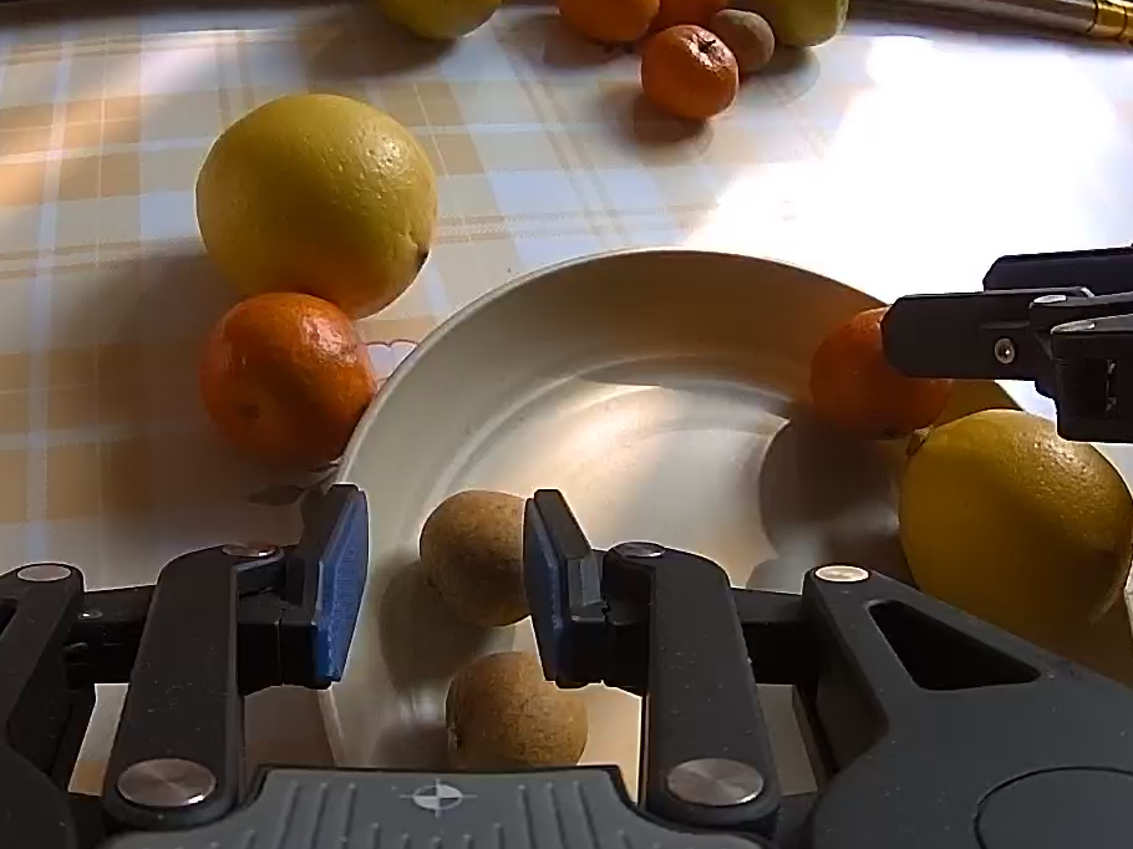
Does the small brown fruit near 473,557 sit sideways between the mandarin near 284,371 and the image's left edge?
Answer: no
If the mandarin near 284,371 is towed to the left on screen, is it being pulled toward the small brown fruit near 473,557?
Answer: no
